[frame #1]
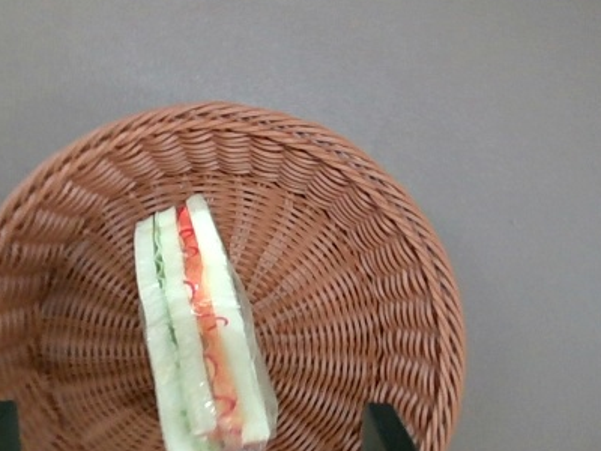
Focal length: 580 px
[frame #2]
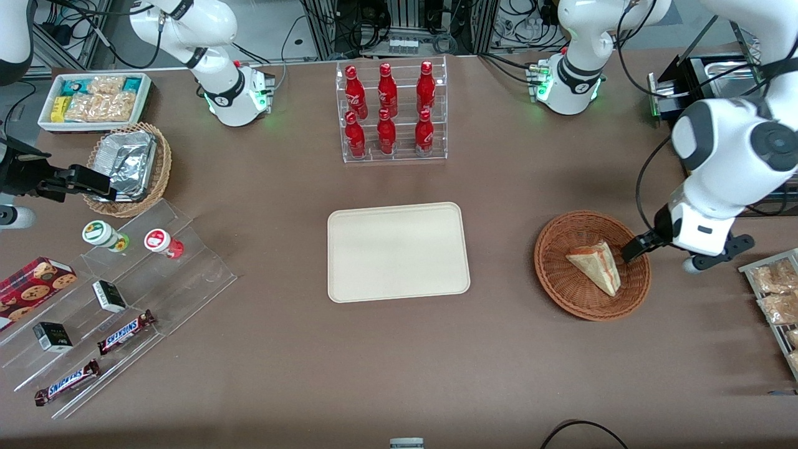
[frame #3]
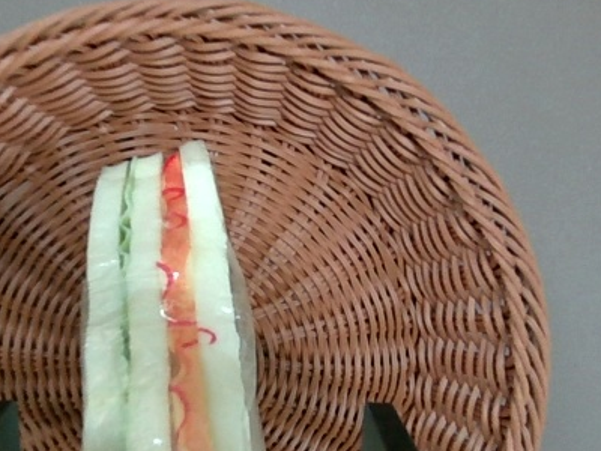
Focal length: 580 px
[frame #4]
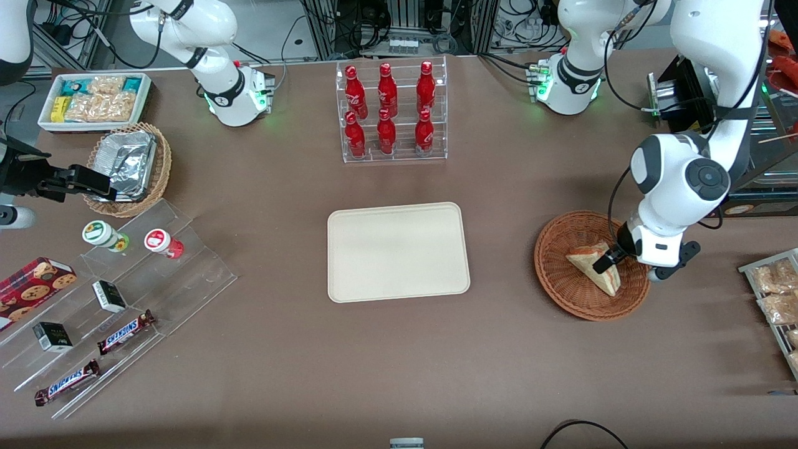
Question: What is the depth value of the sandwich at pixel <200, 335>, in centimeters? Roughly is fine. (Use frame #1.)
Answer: That's 28 centimetres.

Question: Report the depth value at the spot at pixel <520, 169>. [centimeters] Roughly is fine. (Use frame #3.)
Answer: Around 30 centimetres.

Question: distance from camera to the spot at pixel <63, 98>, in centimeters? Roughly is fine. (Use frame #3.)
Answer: Roughly 22 centimetres from the viewpoint.

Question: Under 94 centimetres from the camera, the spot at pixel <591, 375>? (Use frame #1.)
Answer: yes

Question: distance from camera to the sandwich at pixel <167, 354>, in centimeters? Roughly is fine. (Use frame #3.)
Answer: I'd say 17 centimetres.

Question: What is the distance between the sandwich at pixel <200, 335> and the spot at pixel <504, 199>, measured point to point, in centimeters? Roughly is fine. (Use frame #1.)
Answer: 24 centimetres or so.

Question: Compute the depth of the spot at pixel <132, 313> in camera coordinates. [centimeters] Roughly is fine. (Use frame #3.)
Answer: It's roughly 18 centimetres from the lens.

